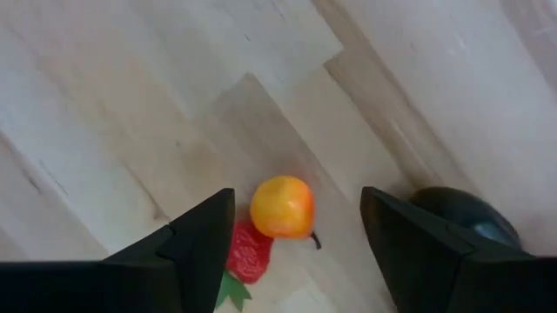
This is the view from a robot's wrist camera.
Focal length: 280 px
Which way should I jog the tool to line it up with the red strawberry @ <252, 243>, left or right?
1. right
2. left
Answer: 2
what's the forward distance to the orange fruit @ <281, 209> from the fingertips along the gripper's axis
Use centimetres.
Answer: 1.7 cm
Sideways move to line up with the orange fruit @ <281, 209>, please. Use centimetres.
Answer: left 0.8 cm
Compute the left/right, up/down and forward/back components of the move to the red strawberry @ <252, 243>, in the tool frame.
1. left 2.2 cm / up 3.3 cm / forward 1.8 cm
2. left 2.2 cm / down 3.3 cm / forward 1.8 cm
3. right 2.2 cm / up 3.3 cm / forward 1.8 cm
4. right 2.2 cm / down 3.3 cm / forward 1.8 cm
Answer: 2
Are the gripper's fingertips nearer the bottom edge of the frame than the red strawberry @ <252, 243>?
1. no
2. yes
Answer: 1
